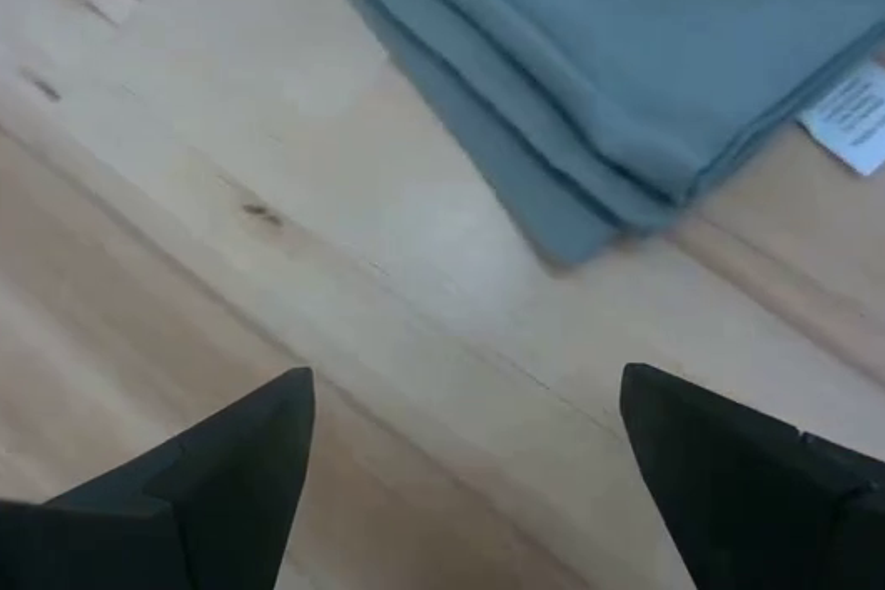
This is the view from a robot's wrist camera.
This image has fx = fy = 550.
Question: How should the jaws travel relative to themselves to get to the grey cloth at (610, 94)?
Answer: That's 3.4 cm right, 5.5 cm up and 3.7 cm forward.

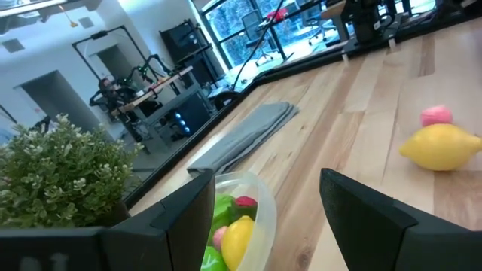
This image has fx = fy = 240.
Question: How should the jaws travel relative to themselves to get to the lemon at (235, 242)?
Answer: That's 1.8 cm left, 11.1 cm down and 8.1 cm forward.

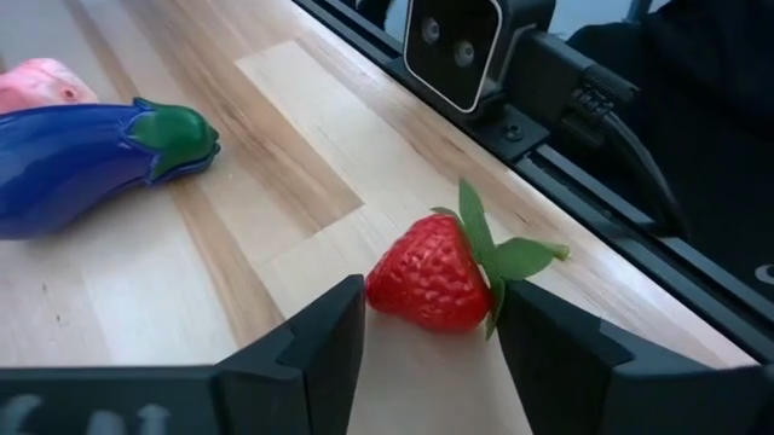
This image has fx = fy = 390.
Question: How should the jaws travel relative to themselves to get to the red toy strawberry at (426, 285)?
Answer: That's 0.1 cm left, 0.3 cm up and 0.4 cm back.

